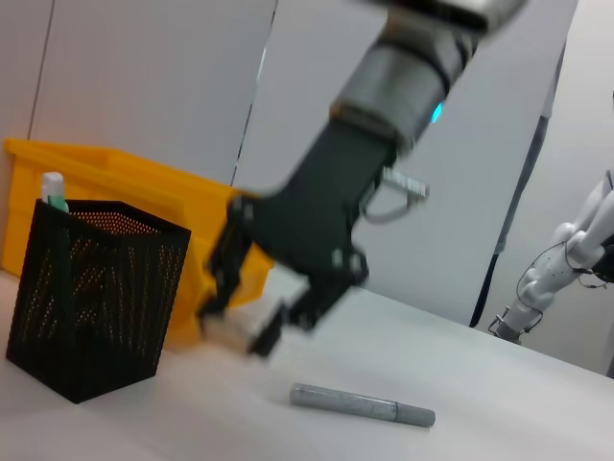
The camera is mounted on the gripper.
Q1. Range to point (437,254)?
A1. Around 0.831 m.

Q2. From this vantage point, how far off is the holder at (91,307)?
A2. Around 0.349 m.

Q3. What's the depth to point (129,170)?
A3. Around 0.614 m.

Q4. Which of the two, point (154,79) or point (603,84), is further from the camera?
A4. Point (603,84).

